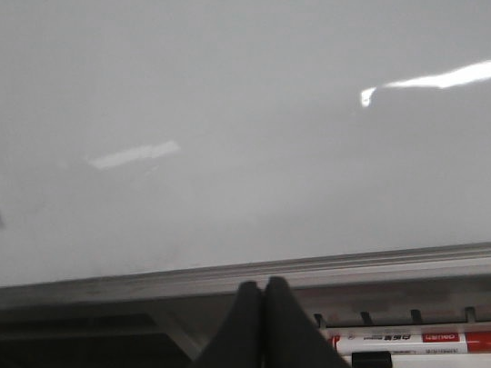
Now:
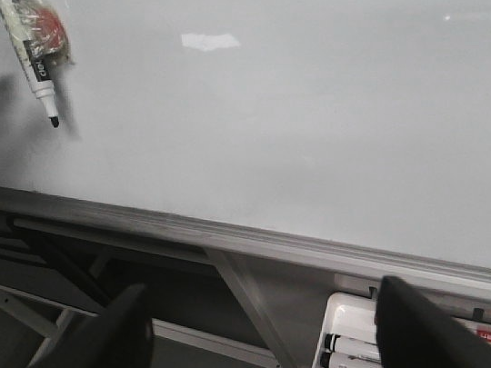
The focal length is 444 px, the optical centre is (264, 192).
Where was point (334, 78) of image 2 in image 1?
[216, 116]
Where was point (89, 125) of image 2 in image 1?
[12, 210]
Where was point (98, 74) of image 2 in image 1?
[13, 161]
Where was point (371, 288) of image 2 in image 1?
[316, 315]
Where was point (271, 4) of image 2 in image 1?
[151, 67]
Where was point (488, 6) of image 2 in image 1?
[317, 33]
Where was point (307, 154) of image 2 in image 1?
[210, 187]
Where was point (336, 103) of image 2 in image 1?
[223, 136]
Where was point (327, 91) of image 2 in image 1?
[213, 128]
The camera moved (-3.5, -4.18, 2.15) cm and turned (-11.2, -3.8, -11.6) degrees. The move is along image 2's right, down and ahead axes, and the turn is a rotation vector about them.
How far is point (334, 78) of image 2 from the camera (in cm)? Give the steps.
Same point in image 1: (216, 116)
Lens distortion: small
Without the rotation = (216, 116) rotated by (11.2, 3.8, 11.6) degrees = (270, 18)
Disparity in x = 270 - 334 = -64 px
Pixels from centre = 270 - 264 = 6 px
Depth = (focal length * move right - pixels from centre * move ahead) / disparity = (444 * (-3.5) - 6 * 2.15) / (-64) = (-1554 - 12.9) / (-64) = -1566.9 / (-64) = 24.5 cm
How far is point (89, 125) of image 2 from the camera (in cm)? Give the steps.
Same point in image 1: (12, 210)
Lens distortion: small
Without the rotation = (12, 210) rotated by (11.2, 3.8, 11.6) degrees = (55, 76)
Disparity in y = 76 - 125 = -49 px
Pixels from centre = 76 - 192 = -116 px
Depth = (focal length * move down - pixels from centre * move ahead) / disparity = (444 * (-4.18) - (-116) * 2.15) / (-49) = (-1855.92 - (-249.4)) / (-49) = -1606.52 / (-49) = 32.8 cm
